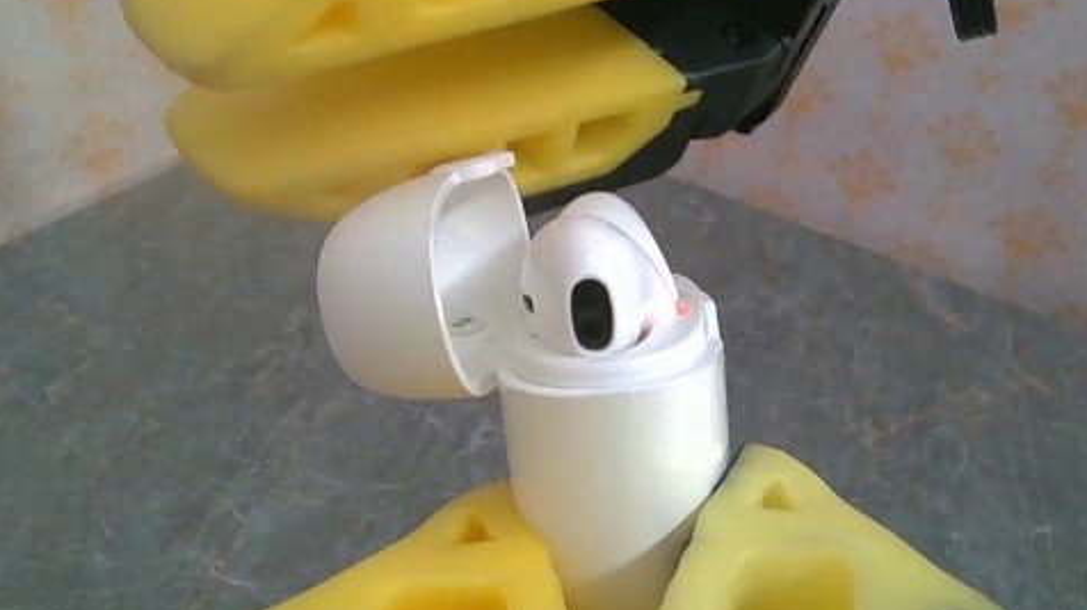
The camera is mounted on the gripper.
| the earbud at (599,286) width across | 1.3 cm. |
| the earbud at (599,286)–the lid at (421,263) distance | 1.5 cm. |
